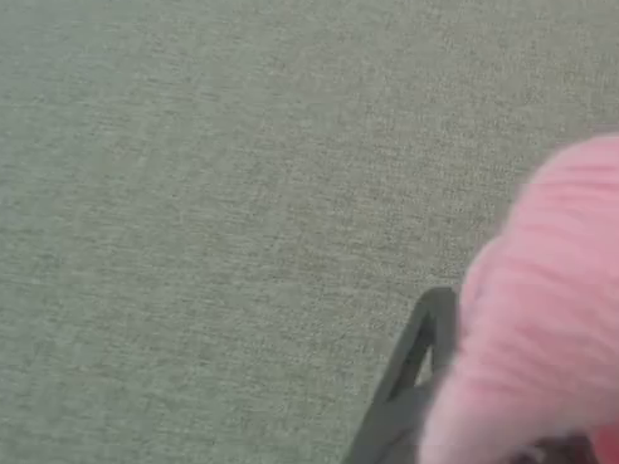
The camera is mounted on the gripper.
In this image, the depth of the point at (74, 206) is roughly 0.202 m.
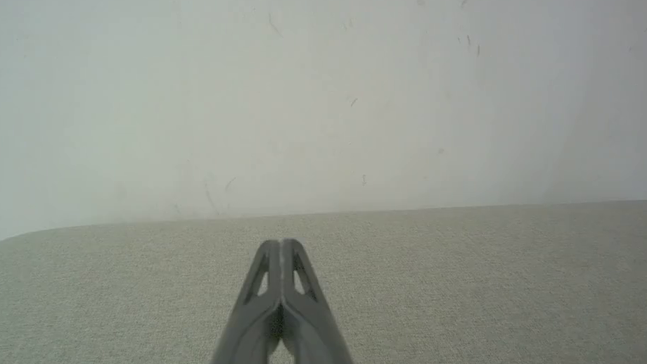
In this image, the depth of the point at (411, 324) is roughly 0.267 m.
